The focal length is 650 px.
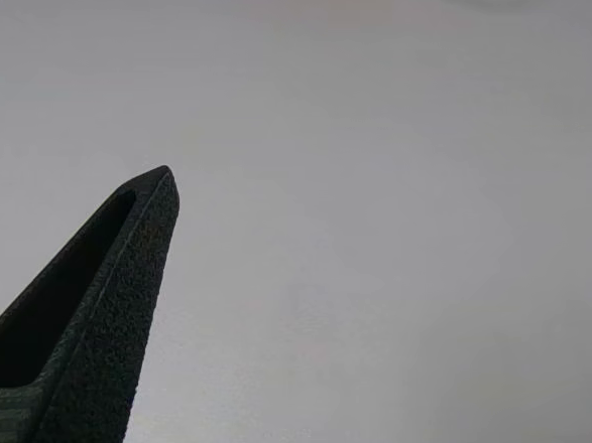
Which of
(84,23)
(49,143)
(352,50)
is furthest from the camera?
(84,23)

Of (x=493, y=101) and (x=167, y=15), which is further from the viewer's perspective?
(x=167, y=15)

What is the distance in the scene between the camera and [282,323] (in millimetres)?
259

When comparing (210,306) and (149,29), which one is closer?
(210,306)

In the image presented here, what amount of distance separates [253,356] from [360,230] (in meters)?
0.077

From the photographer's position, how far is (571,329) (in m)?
0.247

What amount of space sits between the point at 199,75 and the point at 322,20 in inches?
3.63

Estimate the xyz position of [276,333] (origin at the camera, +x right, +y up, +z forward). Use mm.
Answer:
(-6, -43, 255)

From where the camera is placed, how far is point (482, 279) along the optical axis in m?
0.266

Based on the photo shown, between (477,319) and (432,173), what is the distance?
8.8 cm

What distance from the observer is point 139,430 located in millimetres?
231

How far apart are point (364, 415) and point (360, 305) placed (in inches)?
1.87

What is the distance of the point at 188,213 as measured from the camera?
11.93 inches

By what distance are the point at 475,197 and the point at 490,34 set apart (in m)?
0.151

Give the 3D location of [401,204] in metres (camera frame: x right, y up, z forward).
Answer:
(0.050, 0.008, 0.299)

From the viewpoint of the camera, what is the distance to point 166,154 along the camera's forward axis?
13.14 inches

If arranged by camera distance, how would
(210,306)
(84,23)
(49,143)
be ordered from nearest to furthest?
1. (210,306)
2. (49,143)
3. (84,23)

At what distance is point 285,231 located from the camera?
0.960 ft

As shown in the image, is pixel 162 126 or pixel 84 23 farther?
pixel 84 23

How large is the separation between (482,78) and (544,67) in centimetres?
4.1

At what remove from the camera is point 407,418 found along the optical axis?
0.227 meters

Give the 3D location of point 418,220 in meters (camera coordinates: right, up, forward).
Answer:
(0.056, 0.000, 0.292)

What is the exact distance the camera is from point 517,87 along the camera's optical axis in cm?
36.0
